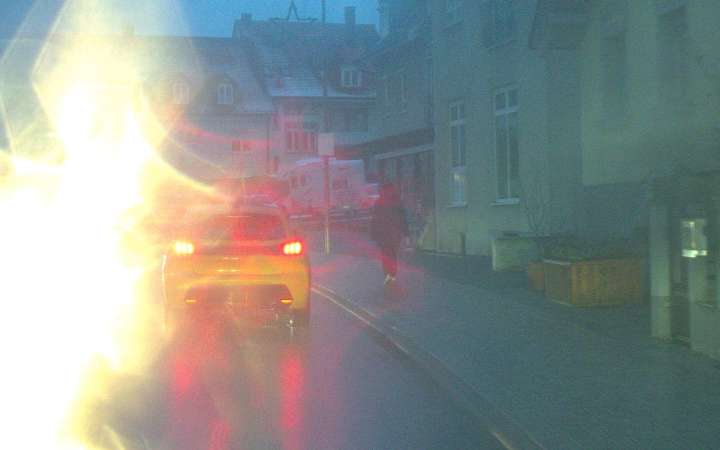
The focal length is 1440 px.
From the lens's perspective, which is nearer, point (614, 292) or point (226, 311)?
point (226, 311)

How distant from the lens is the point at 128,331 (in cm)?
1563

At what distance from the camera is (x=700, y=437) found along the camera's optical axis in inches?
344

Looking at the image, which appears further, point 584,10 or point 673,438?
point 584,10

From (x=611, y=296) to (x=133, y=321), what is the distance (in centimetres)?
582

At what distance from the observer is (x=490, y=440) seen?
365 inches

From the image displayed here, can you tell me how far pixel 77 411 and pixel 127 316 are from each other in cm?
545

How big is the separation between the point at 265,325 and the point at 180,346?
94 centimetres

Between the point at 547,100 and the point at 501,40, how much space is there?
3065 mm

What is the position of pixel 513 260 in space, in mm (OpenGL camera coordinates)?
(2734, -624, -25802)

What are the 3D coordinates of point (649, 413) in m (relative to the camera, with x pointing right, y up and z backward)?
(1.93, -1.25, -9.65)

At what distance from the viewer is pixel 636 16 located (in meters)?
19.5

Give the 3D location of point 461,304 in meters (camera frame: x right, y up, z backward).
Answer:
(1.34, -1.05, -19.08)

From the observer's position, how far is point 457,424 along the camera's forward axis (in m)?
9.71

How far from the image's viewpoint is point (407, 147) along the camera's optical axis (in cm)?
5517

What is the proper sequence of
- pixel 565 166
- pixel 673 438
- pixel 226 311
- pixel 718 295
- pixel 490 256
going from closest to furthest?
pixel 673 438, pixel 718 295, pixel 226 311, pixel 565 166, pixel 490 256

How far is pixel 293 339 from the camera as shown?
15878 mm

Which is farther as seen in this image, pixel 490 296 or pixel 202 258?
pixel 490 296

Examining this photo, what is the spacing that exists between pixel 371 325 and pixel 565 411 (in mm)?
6352

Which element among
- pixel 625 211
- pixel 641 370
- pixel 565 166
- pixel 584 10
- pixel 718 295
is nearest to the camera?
pixel 641 370

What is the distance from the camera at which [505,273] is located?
25749 mm

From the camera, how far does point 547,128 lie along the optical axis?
2857 cm

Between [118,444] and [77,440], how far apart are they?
465mm
